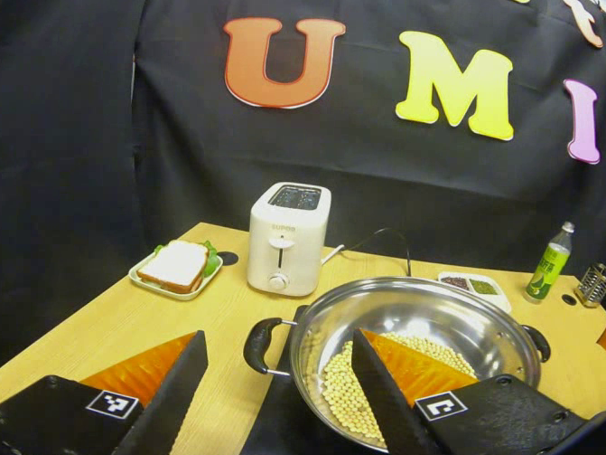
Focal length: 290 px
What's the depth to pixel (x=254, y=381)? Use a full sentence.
The camera sees pixel (x=254, y=381) at a depth of 29.6 centimetres.

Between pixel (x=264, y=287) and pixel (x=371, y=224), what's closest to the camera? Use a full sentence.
Depth-wise, of pixel (x=264, y=287) and pixel (x=371, y=224), the nearer is pixel (x=264, y=287).

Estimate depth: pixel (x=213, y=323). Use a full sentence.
The scene depth at pixel (x=213, y=323) is 38.8 centimetres.

